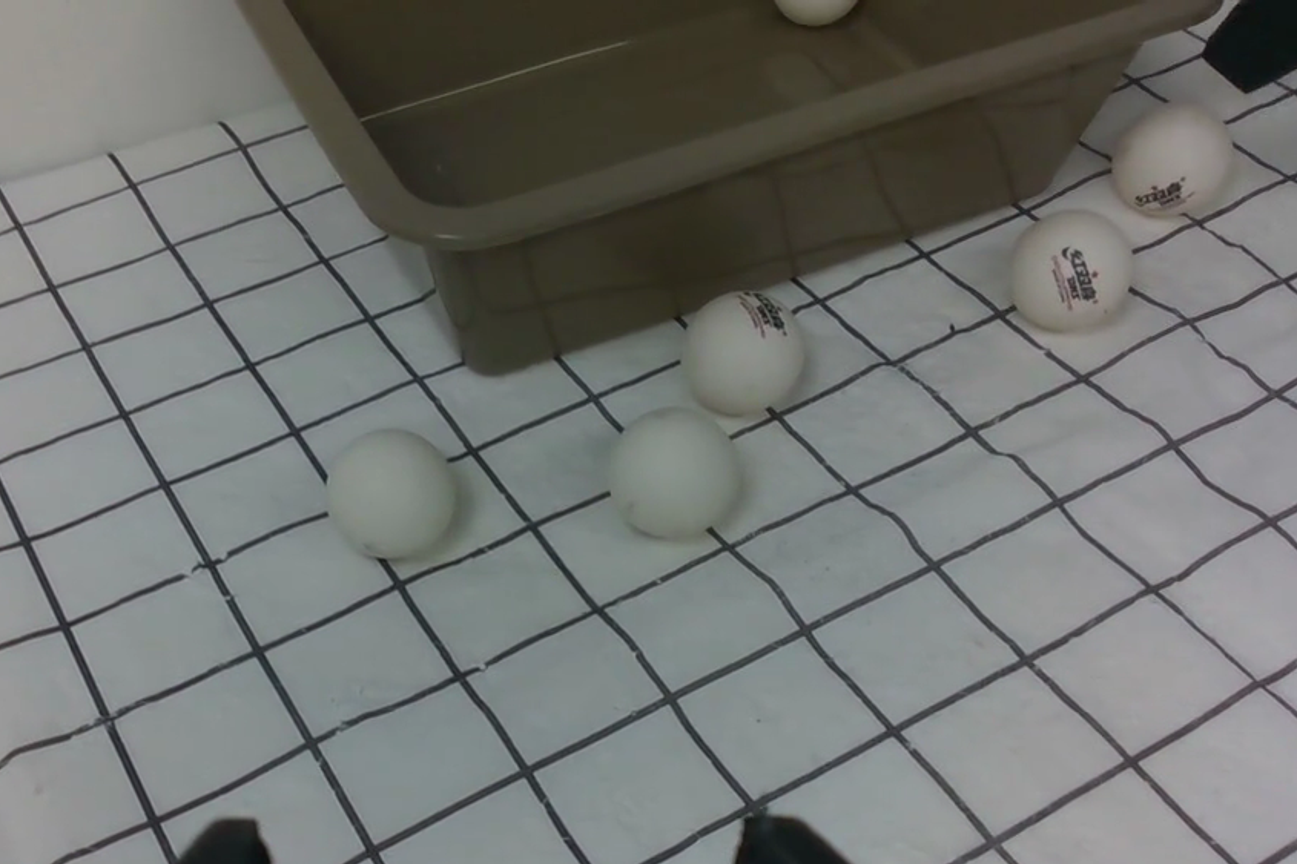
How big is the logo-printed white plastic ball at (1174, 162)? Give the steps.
True span ≈ 3.9 cm
Edges: (1174, 105), (1174, 215)
Apparent span = 215 − 105 = 110 px
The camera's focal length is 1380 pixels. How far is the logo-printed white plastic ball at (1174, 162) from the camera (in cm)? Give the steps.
Depth = focal length × true span ÷ apparent span = 1380 × 3.9 ÷ 110 = 48.9 cm
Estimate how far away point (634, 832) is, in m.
0.375
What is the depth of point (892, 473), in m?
0.452
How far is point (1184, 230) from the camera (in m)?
0.522
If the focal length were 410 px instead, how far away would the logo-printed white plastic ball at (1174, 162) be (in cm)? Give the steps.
Depth = focal length × true span ÷ apparent span = 410 × 3.9 ÷ 110 = 14.5 cm
